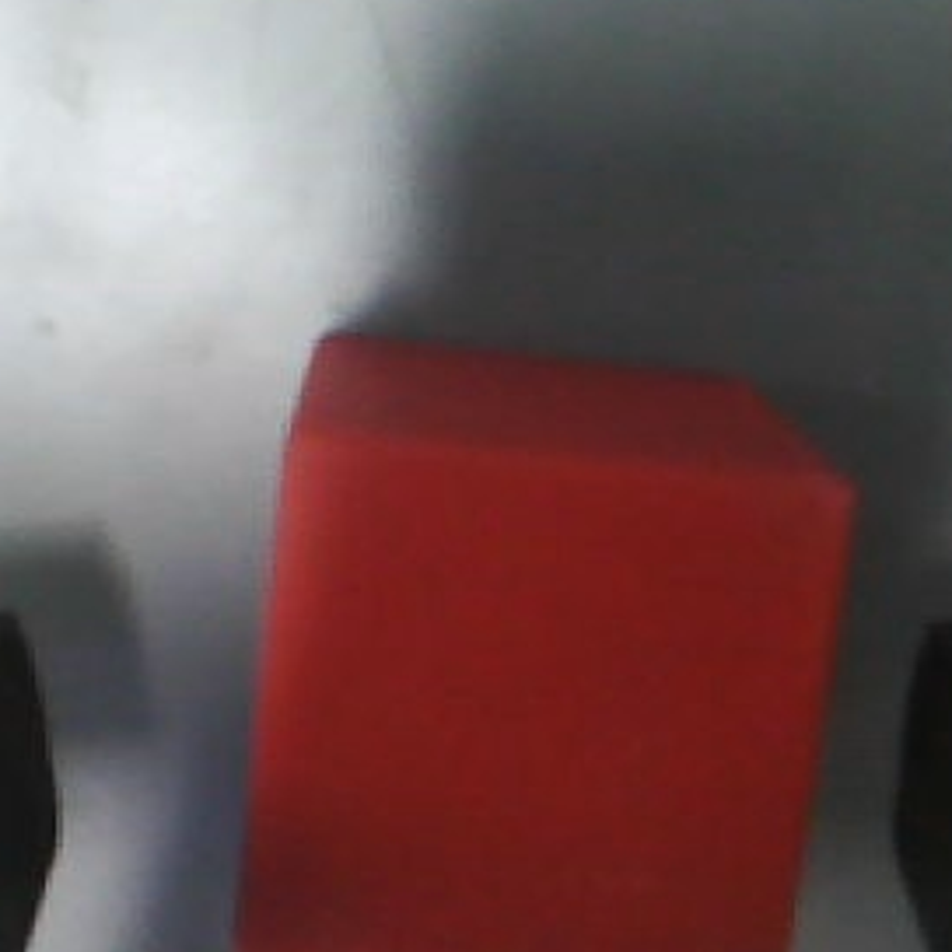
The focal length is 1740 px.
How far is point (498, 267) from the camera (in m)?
0.135
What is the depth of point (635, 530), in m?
0.107
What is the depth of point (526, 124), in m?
0.133
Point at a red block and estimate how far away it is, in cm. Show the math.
Pixel: (558, 617)
Edge pixels: (268, 648), (821, 709)
Apparent span = √((821 − 268)² + (709 − 648)²) = 556 px
Physical span ≈ 3.4 cm
Depth = focal length × physical span / apparent span = 1740 × 3.4 / 556 = 10.6 cm
